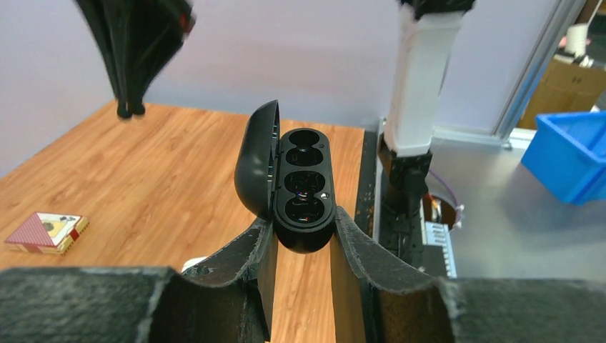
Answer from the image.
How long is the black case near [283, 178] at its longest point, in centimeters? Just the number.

6.4

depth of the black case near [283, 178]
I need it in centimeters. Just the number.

12.7

